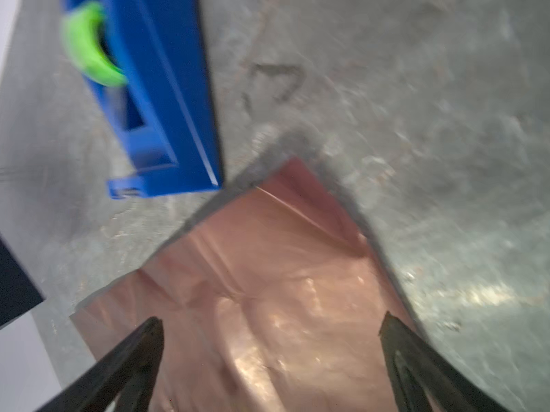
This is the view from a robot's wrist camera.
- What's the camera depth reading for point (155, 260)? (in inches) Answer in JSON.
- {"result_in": 11}
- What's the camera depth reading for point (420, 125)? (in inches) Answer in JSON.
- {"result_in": 5}
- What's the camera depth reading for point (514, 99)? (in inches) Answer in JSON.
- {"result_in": 4}
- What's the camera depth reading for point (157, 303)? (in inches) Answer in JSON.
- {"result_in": 11}
